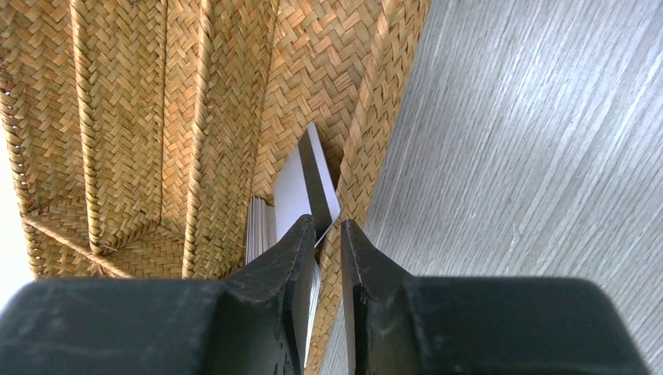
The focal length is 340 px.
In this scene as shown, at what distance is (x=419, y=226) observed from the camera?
0.672 feet

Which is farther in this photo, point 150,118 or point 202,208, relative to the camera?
point 150,118

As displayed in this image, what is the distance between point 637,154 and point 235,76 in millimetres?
199

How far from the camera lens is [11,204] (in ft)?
1.082

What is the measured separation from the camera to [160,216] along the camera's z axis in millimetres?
286

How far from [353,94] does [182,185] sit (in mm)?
158

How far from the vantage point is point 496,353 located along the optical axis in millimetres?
31

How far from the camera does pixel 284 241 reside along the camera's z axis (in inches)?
4.39

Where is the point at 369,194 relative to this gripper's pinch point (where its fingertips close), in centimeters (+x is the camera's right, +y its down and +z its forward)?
(2.2, -1.4, 2.9)

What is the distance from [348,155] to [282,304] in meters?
0.087

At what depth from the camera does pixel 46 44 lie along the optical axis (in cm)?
23.8

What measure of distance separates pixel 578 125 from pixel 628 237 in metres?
0.062

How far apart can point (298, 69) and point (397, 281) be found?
15.5cm

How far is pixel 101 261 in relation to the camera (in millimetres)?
234

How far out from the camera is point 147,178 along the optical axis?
25.8cm

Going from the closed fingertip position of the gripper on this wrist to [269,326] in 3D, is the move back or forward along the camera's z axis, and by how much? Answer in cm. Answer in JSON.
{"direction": "back", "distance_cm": 9.8}

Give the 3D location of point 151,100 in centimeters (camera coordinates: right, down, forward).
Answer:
(-12.9, -6.3, 23.8)

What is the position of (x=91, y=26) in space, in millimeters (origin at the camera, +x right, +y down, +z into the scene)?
(-133, -89, 183)

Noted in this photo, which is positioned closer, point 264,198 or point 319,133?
point 319,133

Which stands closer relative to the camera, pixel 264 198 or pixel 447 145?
pixel 447 145

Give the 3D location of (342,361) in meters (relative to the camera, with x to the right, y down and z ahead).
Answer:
(0.007, 0.136, 0.264)

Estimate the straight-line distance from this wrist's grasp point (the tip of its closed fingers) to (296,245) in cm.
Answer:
4.3

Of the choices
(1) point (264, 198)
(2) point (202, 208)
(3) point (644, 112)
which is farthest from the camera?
(1) point (264, 198)

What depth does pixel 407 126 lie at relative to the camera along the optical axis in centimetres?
18.9

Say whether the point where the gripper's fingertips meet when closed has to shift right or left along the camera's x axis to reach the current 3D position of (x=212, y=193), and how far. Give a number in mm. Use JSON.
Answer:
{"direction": "left", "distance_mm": 68}

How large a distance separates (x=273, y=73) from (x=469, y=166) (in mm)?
127

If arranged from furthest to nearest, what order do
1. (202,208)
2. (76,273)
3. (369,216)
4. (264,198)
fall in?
1. (76,273)
2. (264,198)
3. (369,216)
4. (202,208)
